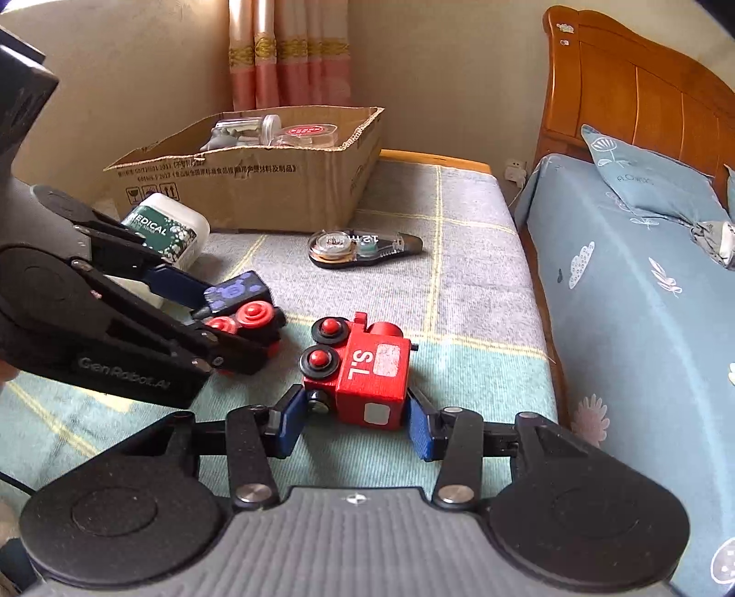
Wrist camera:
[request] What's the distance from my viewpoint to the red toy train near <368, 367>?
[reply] about 13.1 centimetres
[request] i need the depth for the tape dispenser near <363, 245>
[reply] about 25.4 centimetres
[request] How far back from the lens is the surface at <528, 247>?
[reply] about 105.7 centimetres
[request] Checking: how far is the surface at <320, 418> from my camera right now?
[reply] about 16.2 centimetres
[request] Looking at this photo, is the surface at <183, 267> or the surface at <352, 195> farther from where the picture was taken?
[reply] the surface at <352, 195>
